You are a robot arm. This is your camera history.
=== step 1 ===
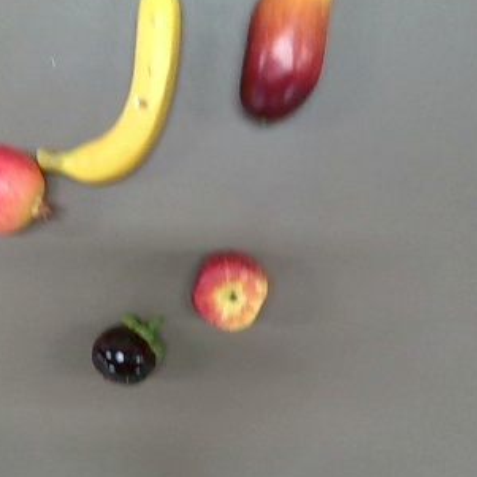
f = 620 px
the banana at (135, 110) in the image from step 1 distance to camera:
0.515 m
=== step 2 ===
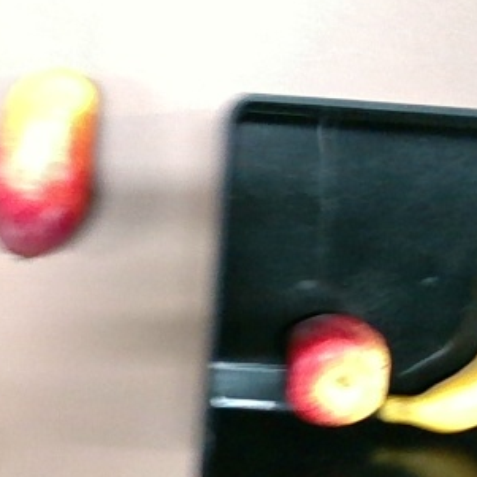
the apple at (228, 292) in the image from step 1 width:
0.064 m
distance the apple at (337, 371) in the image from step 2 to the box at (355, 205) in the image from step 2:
0.114 m
